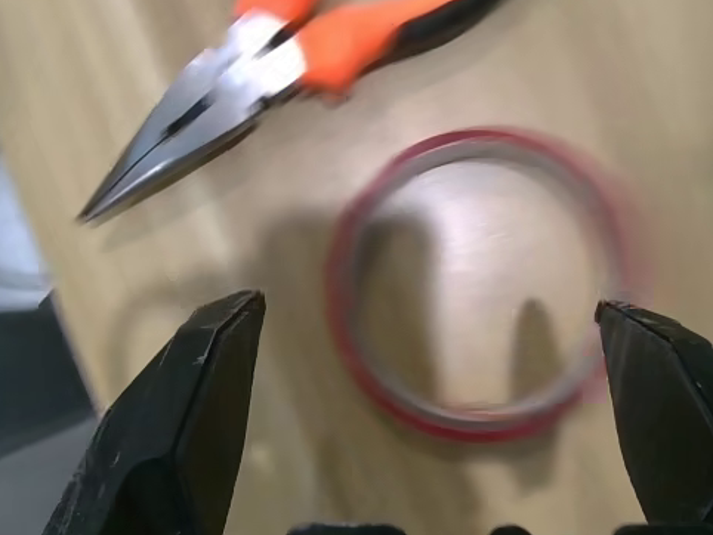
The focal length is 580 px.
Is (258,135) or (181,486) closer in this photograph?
(181,486)

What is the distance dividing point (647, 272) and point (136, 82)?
0.518ft

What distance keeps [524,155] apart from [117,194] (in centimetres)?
11.7

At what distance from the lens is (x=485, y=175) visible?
16.9cm

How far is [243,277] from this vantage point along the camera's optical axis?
172mm

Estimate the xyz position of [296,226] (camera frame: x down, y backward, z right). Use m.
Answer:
(-0.012, -0.171, -0.017)

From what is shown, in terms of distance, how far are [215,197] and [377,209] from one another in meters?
0.05

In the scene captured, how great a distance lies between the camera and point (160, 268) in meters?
0.17

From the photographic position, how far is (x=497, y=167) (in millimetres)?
169

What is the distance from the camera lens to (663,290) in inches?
6.60

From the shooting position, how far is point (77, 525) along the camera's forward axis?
0.07 meters

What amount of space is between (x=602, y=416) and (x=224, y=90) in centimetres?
14.4

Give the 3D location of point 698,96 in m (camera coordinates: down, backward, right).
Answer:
(-0.050, -0.166, 0.099)

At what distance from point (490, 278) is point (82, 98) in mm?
128

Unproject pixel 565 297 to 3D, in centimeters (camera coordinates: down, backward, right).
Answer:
(0.9, -16.9, 6.1)

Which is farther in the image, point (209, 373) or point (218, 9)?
point (218, 9)

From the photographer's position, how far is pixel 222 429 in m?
0.10

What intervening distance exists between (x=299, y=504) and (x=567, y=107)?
0.14 m

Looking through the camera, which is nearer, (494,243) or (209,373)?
(209,373)

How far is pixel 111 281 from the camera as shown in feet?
0.57

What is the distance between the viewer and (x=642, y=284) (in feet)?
0.55
